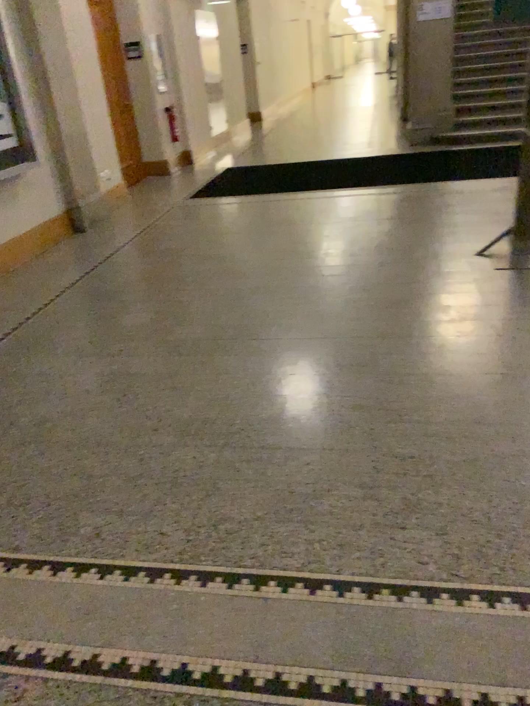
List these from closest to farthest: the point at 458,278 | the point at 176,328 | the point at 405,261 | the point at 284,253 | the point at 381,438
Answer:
the point at 381,438
the point at 176,328
the point at 458,278
the point at 405,261
the point at 284,253

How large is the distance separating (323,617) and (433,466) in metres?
0.76

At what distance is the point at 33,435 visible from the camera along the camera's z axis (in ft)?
8.36

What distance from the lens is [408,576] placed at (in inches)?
66.2

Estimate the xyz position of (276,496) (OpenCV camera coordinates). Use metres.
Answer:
(0.04, 0.53, 2.05)

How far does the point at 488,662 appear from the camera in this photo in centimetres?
143

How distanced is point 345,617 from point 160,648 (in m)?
0.50

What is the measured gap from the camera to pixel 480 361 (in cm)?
277

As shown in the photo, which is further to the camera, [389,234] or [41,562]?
[389,234]

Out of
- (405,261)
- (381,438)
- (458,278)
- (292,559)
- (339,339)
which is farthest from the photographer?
(405,261)

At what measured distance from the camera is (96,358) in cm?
318

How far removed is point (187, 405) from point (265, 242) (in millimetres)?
2504

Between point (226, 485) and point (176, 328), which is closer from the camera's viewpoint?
point (226, 485)

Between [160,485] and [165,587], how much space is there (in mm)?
484

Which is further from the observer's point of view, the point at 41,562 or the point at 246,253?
the point at 246,253

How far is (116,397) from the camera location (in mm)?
2783

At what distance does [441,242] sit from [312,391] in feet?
7.56

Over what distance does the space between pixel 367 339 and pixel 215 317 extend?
97 cm

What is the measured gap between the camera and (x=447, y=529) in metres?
1.83

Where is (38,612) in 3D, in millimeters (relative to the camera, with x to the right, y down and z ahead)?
(-649, 770, 1684)

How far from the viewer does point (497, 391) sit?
252 cm

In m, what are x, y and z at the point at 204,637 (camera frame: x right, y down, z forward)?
(-0.16, 0.78, 1.56)

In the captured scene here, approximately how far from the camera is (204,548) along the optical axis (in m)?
1.85
